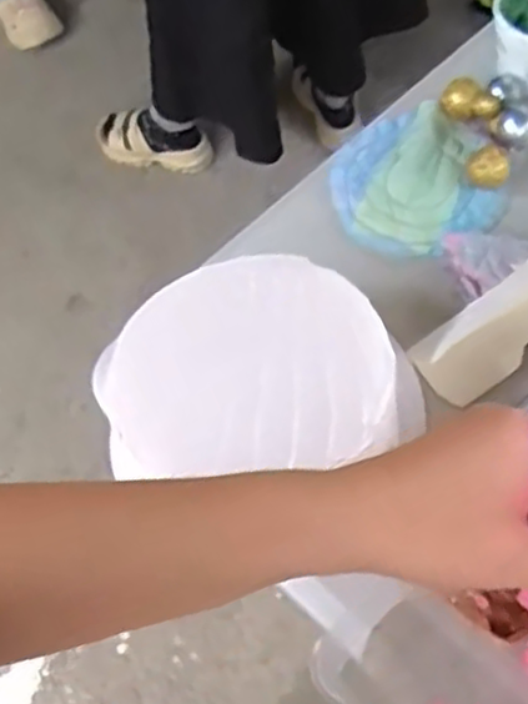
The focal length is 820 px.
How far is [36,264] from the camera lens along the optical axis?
5.679 feet

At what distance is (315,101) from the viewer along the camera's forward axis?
171.8 centimetres

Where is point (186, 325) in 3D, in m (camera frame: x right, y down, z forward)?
(-0.056, -0.019, 0.611)

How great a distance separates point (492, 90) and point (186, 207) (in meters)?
1.10

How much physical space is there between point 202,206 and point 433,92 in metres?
1.03

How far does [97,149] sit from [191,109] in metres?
0.31

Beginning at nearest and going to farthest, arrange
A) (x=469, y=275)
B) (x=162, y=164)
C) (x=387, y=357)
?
(x=387, y=357) < (x=469, y=275) < (x=162, y=164)

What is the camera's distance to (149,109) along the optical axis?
1686 millimetres

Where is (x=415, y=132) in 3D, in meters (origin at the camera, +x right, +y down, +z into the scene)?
(0.141, -0.203, 0.774)

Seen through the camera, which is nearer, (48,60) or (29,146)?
(29,146)

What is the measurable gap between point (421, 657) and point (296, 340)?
23.6 cm

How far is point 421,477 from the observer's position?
30.6 centimetres

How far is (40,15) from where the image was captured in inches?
79.04

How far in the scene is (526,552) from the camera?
11.38 inches

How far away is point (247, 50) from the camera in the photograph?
140.6 cm

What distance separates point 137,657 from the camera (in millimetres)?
1288

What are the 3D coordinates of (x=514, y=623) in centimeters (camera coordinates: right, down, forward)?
(17.3, 18.7, 54.5)

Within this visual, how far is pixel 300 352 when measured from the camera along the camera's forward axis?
588 millimetres

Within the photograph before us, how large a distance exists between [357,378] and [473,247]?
18.1 cm

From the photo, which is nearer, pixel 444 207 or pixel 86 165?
pixel 444 207

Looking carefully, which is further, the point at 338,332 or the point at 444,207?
the point at 444,207

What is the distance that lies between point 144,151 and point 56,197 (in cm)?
20.8

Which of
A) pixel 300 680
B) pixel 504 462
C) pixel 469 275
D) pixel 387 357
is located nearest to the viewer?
pixel 504 462
